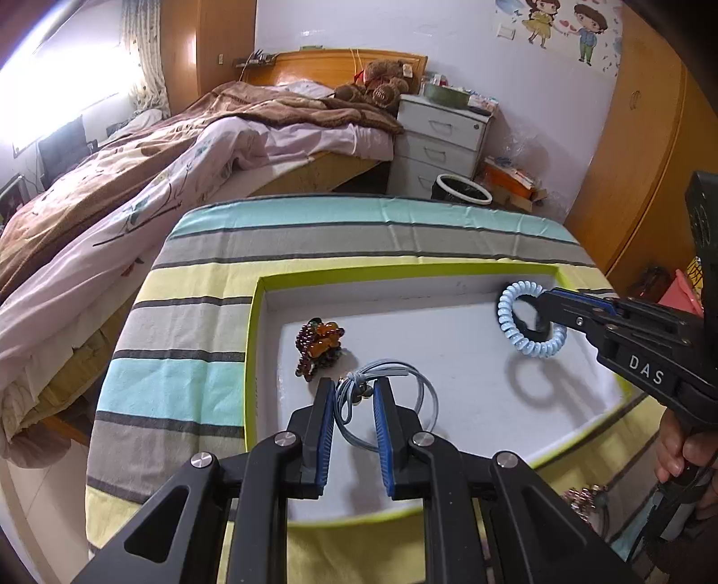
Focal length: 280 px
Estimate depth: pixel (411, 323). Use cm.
around 20.0 centimetres
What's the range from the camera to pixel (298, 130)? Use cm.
around 73.9 centimetres
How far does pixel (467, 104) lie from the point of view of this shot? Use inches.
around 33.9 inches
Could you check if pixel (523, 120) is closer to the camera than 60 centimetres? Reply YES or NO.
NO
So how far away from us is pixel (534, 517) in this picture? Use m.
around 0.043 metres
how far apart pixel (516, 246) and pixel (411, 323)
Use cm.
around 20.4 centimetres
